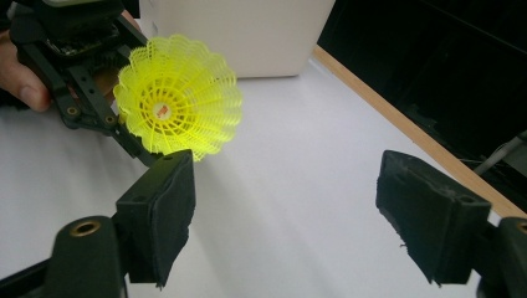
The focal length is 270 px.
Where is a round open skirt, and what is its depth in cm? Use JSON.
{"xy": [177, 93], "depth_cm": 16.5}
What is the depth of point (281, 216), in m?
0.261
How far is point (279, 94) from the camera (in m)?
0.414
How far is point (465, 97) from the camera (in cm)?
138.4
